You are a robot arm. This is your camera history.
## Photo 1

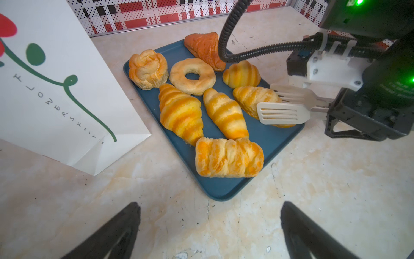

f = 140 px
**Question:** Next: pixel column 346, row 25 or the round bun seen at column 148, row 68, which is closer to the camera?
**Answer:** pixel column 346, row 25

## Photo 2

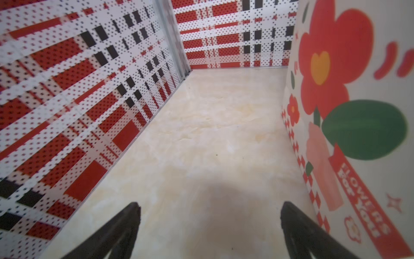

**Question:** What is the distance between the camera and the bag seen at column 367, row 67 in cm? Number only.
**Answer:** 8.5

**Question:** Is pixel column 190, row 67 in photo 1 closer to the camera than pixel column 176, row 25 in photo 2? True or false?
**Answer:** True

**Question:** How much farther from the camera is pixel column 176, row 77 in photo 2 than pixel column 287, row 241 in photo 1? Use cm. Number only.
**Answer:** 43.3

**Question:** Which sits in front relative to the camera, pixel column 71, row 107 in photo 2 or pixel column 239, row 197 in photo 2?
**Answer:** pixel column 239, row 197 in photo 2

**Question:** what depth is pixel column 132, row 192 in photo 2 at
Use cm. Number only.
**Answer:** 22.9

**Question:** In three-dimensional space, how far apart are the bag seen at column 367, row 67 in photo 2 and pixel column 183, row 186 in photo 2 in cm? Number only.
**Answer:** 22.1

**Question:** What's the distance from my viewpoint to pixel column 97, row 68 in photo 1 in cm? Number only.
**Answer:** 15.5

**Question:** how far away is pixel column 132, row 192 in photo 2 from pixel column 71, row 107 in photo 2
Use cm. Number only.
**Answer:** 18.1

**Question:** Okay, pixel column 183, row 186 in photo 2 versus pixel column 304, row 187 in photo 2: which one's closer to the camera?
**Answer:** pixel column 304, row 187 in photo 2

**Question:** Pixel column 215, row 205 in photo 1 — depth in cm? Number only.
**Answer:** 23.7

